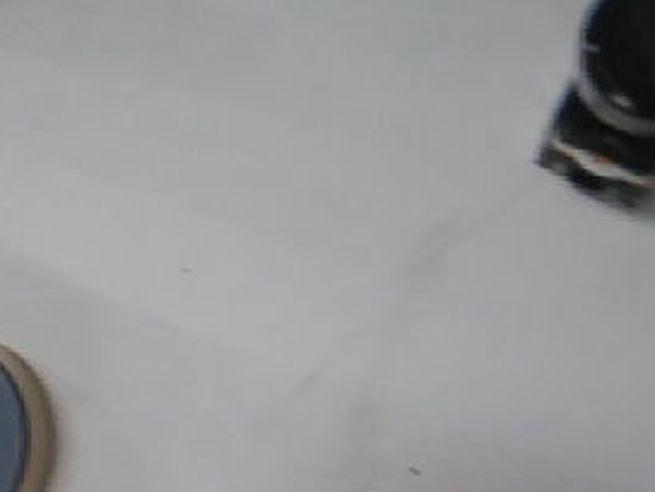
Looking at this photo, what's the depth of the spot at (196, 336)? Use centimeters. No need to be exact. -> Approximately 30 centimeters.
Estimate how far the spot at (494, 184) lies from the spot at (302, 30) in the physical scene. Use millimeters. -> Approximately 66 millimeters.
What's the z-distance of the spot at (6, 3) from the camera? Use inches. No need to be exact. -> Approximately 13 inches.
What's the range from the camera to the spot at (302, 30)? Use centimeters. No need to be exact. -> Approximately 32 centimeters.
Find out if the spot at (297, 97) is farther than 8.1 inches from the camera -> Yes.
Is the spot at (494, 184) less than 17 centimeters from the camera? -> No.
